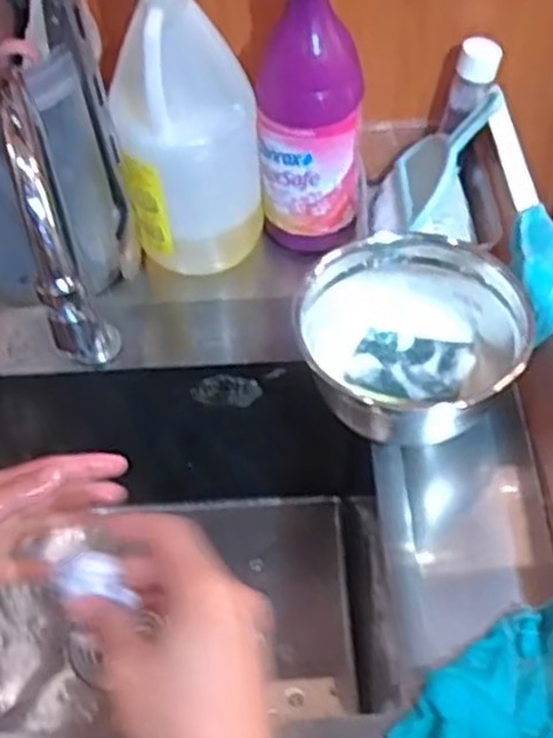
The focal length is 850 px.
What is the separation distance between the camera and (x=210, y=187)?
71.0 cm

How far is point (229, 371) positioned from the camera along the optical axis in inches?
28.69

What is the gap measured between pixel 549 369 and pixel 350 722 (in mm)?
326

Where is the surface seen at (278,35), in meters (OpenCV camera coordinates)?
(0.002, -0.249, 0.666)

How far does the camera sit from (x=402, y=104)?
78.8 cm

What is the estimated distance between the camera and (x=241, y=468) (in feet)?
2.873

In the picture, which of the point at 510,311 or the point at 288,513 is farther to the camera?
the point at 288,513

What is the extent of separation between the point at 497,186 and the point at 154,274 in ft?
1.083

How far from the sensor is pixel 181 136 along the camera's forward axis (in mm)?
670

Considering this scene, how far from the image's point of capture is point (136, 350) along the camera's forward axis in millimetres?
747

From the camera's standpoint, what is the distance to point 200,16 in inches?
24.81

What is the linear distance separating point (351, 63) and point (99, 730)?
50.7 cm

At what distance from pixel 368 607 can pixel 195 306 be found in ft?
1.095

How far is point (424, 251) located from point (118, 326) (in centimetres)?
28.2

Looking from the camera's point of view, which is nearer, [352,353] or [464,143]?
[352,353]

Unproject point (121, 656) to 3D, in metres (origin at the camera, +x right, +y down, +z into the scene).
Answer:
(-0.063, 0.116, 0.333)

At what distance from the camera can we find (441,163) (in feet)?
2.449

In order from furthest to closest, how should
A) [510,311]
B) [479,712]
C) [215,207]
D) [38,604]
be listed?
[38,604] > [215,207] > [510,311] > [479,712]

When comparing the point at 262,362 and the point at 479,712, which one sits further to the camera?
the point at 262,362

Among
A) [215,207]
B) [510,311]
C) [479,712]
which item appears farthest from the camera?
[215,207]

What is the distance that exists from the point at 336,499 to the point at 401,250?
0.985 ft

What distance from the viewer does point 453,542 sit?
2.010ft

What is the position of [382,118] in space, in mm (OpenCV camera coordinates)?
(98, -229, 803)
